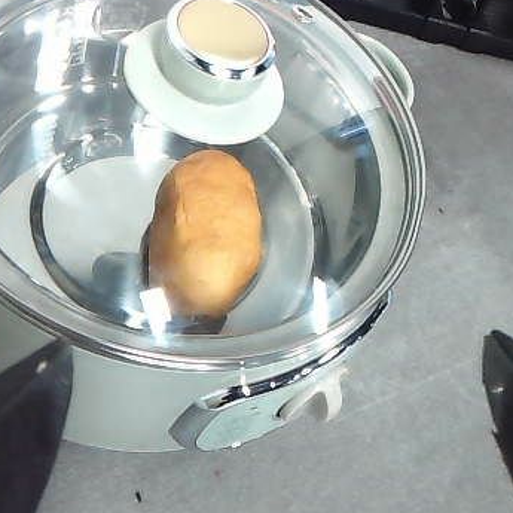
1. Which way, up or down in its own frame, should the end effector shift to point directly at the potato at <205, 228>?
down
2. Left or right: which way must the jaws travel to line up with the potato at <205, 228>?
left
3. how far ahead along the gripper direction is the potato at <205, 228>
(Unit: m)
0.200 metres
